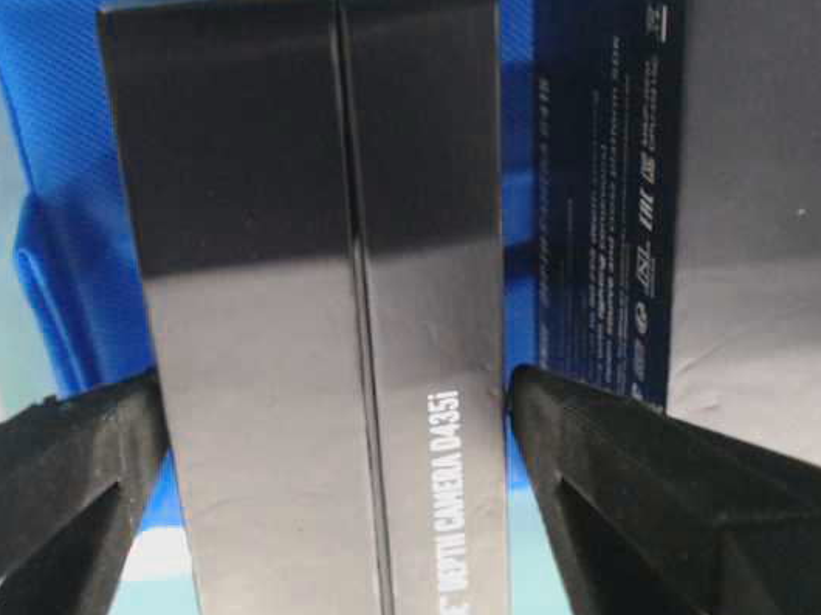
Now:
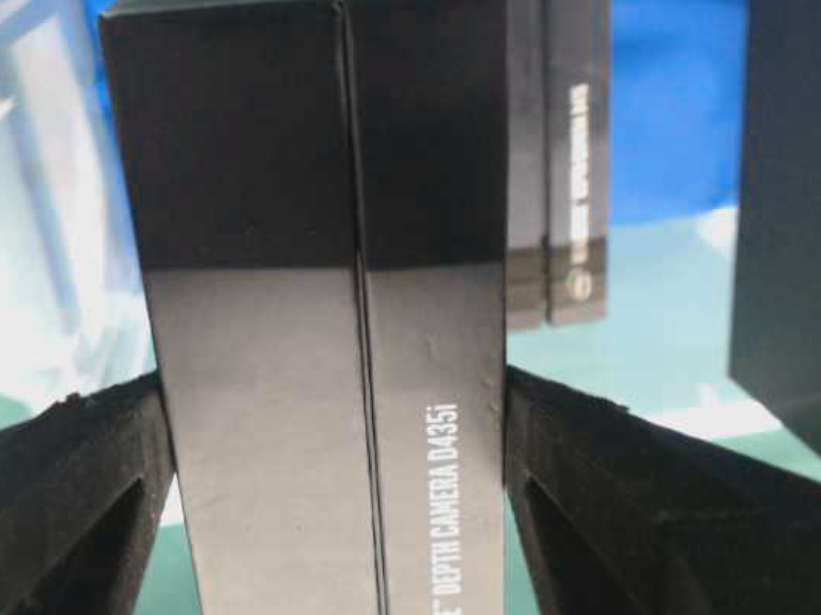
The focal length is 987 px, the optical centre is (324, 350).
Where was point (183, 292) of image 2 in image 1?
moved
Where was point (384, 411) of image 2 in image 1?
moved
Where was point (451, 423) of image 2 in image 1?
moved
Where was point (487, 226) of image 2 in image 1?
moved
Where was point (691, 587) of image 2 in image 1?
on the gripper
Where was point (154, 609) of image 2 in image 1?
out of view
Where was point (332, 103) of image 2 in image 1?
moved
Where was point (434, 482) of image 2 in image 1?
moved
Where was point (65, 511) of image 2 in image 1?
on the gripper
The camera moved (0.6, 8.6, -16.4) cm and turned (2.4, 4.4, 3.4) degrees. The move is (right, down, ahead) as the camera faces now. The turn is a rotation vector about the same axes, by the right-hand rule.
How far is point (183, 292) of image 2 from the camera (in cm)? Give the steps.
Same point in image 1: it moved, so can't triangulate
Depth ≈ 14.6 cm
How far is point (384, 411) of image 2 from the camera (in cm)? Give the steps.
Same point in image 1: it moved, so can't triangulate
Depth ≈ 15.6 cm
